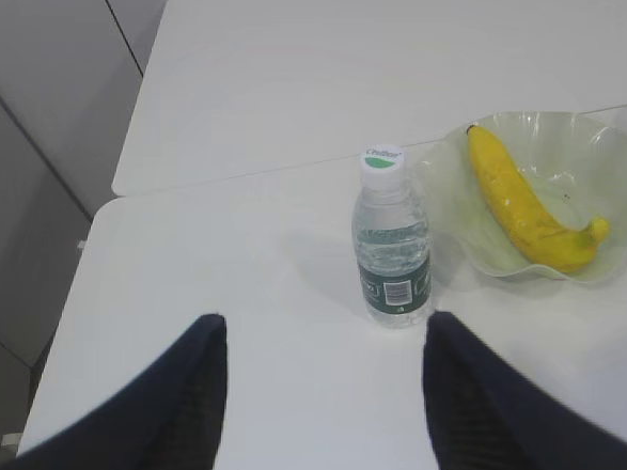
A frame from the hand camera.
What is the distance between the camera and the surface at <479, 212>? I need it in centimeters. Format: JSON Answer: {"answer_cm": 52.4}
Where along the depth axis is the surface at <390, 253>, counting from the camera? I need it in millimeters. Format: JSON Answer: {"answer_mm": 385}
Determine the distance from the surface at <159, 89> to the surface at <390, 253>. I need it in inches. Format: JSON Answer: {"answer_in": 21.7}
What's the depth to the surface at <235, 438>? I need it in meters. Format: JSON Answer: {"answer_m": 0.424}
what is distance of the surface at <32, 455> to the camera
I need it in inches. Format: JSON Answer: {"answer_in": 2.7}
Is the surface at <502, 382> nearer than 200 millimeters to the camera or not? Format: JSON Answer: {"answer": true}
